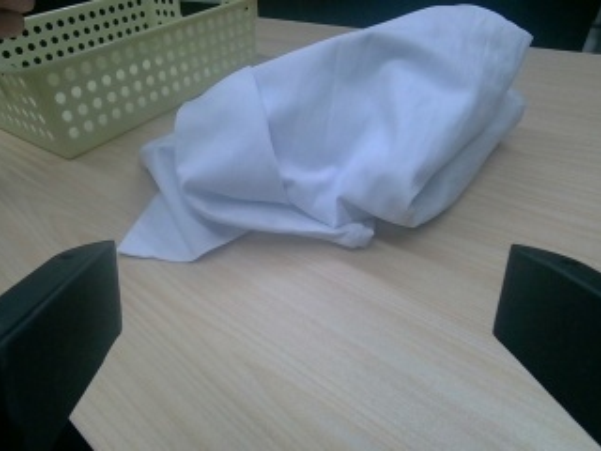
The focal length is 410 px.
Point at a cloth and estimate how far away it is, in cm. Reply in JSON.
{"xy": [342, 136], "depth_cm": 24.6}
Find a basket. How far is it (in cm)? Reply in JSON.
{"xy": [109, 61], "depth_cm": 35.4}
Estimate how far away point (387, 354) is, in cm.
18.7
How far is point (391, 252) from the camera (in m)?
0.24
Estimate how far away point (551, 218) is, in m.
0.25
